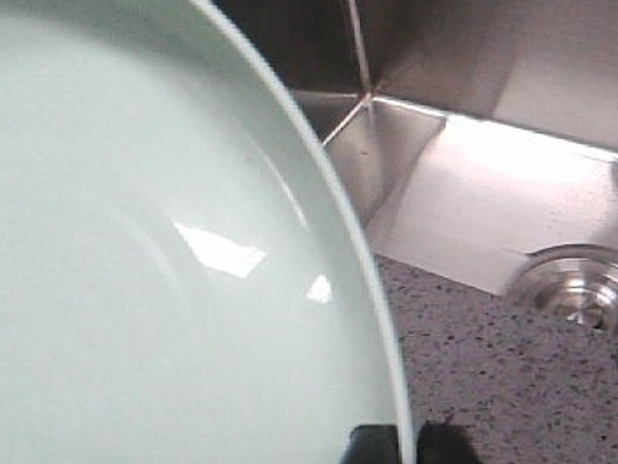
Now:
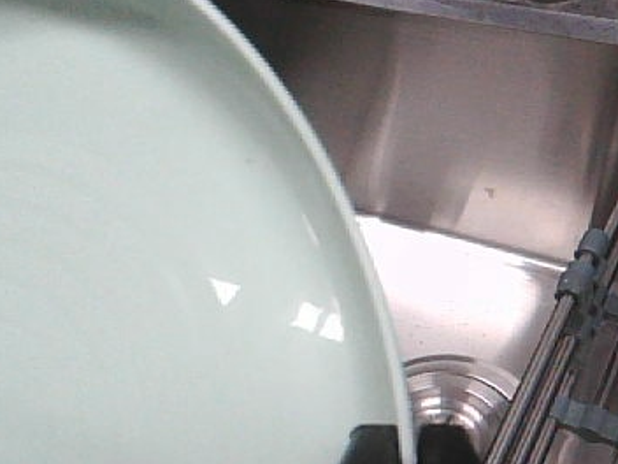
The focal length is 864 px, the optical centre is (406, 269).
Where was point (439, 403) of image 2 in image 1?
[581, 284]
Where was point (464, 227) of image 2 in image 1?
[597, 135]
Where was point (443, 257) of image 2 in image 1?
[577, 164]
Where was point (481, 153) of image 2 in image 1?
out of view
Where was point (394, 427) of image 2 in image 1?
on the gripper
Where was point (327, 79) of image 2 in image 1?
out of view
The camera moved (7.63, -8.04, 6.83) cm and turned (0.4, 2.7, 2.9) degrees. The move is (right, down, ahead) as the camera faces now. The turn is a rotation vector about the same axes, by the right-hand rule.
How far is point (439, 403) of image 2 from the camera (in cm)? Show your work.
Same point in image 1: (581, 284)
Lens distortion: small
With the camera's turn undone = (581, 284) rotated by (-0.4, -2.7, -2.9) degrees = (540, 282)
Parallax in y = 282 - 403 = -121 px
Pixels from centre = 282 - 269 = 13 px
Depth = (focal length * move down - pixels from centre * move ahead) / parallax = (864 * (-8.04) - 13 * 6.83) / (-121) = (-6946.56 - 88.79) / (-121) = -7035.35 / (-121) = 58.1 cm
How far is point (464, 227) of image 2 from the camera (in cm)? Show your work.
Same point in image 1: (597, 135)
Lens distortion: small
With the camera's turn undone = (597, 135) rotated by (-0.4, -2.7, -2.9) degrees = (548, 134)
Parallax in y = 134 - 227 = -93 px
Pixels from centre = 134 - 269 = -135 px
Depth = (focal length * move down - pixels from centre * move ahead) / parallax = (864 * (-8.04) - (-135) * 6.83) / (-93) = (-6946.56 - (-922.05)) / (-93) = -6024.51 / (-93) = 64.8 cm
